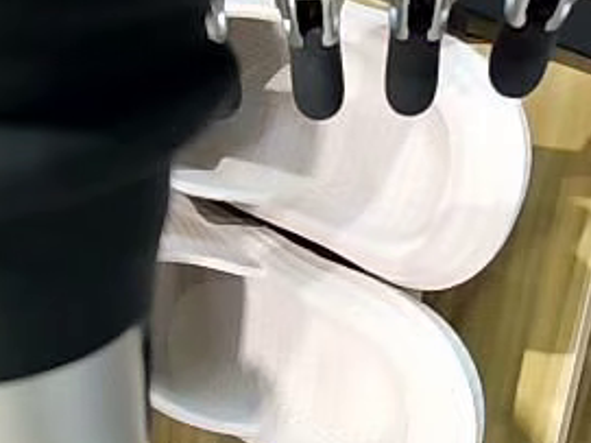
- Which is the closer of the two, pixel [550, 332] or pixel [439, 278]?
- pixel [439, 278]
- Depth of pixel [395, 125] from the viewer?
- 263 millimetres
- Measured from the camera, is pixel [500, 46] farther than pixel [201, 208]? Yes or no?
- no
